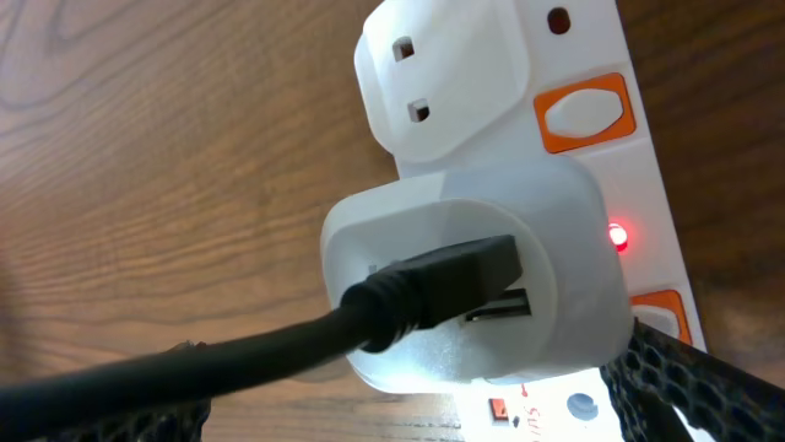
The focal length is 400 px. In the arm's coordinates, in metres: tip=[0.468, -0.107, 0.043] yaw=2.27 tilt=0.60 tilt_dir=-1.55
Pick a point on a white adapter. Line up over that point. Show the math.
White adapter: at (434, 210)
Where the gripper would land: (388, 365)
Error right in the picture: about 0.014 m
Error up in the picture: about 0.038 m
Picture right, in the arm's axes = (cos(yaw), sin(yaw)) = (cos(2.27), sin(2.27)) = (-0.644, 0.765)
Picture up, in the arm's axes = (-sin(yaw), cos(yaw)) = (-0.765, -0.644)
Move = error right * picture right + error up * picture up = 0.014 * (-0.644, 0.765) + 0.038 * (-0.765, -0.644) = (-0.038, -0.014) m
New position = tip + move = (0.468, -0.107) + (-0.038, -0.014) = (0.430, -0.121) m
Distance to move = sqrt((-0.038)^2 + (-0.014)^2) = 0.040 m
Already lined up (within 0.02 m)? 0.040 >= 0.02, so no
